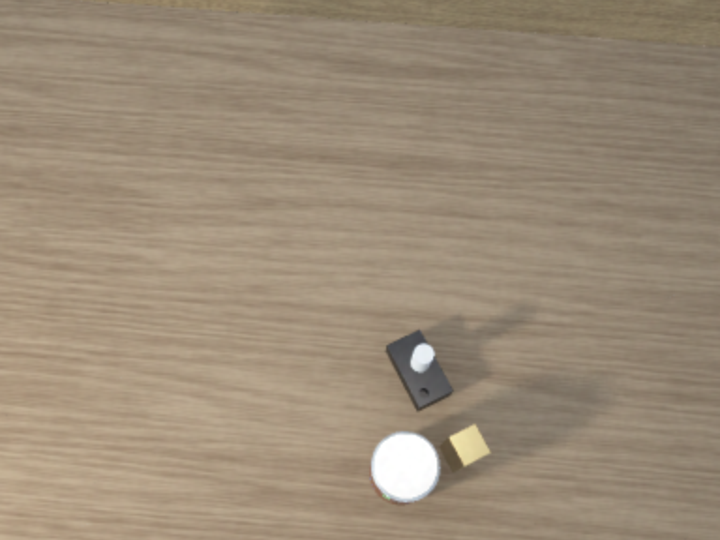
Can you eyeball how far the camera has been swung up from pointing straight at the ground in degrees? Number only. 21
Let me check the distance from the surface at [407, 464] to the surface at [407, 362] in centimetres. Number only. 15
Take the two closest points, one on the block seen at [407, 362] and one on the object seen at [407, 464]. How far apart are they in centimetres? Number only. 4
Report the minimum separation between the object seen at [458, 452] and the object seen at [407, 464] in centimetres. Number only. 2
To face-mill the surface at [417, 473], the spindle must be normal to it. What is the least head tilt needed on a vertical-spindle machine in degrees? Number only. 0
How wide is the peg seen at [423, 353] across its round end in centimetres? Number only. 2
